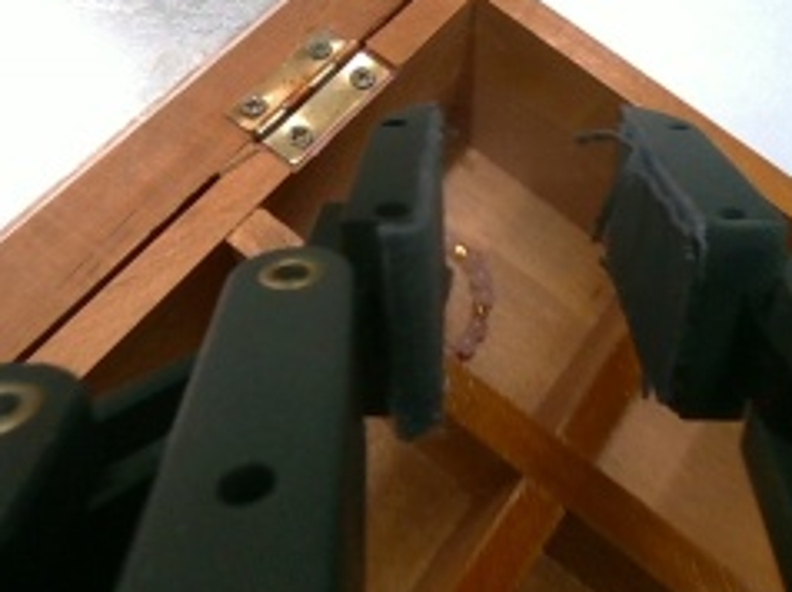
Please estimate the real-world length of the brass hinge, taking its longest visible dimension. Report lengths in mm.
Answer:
Probably 23 mm.
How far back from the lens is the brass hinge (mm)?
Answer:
Roughly 123 mm.
